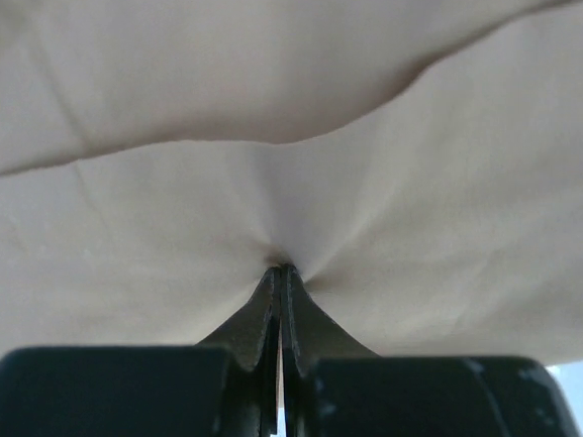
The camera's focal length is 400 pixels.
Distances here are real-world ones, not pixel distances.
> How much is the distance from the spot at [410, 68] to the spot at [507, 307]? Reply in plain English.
The distance of the spot at [410, 68] from the spot at [507, 307] is about 9 cm.
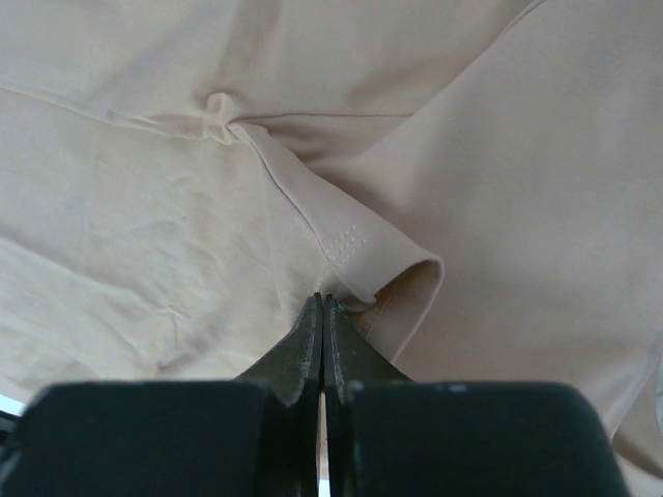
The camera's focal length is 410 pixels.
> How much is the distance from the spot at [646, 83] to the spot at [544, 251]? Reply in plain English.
The distance of the spot at [646, 83] from the spot at [544, 251] is about 7 cm.
